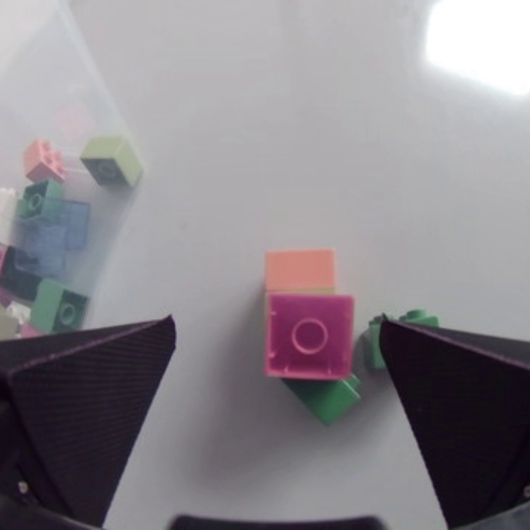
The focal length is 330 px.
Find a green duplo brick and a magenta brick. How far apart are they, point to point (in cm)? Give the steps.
Green duplo brick: pixel (327, 396), depth ≈ 12.5 cm
Magenta brick: pixel (308, 317), depth ≈ 11.7 cm
Offset in the image plane ≈ 3.8 cm
Depth offset = 12.5 − 11.7 = 0.8 cm
Straight-line distance = √(offset in the image plane² + depth offset²) = √(3.8² + 0.8²) = 3.9 cm
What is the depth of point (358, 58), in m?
0.233
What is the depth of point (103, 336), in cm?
6.7
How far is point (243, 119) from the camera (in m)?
0.223
